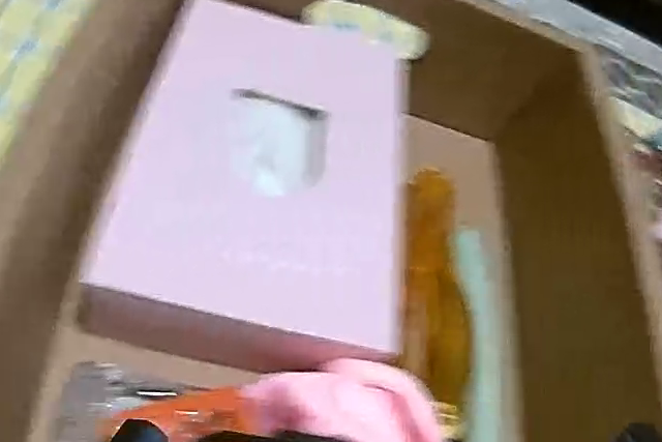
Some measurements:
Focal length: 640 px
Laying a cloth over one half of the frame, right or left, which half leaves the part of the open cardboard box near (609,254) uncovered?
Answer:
left
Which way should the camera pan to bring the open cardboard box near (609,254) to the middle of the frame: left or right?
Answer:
right
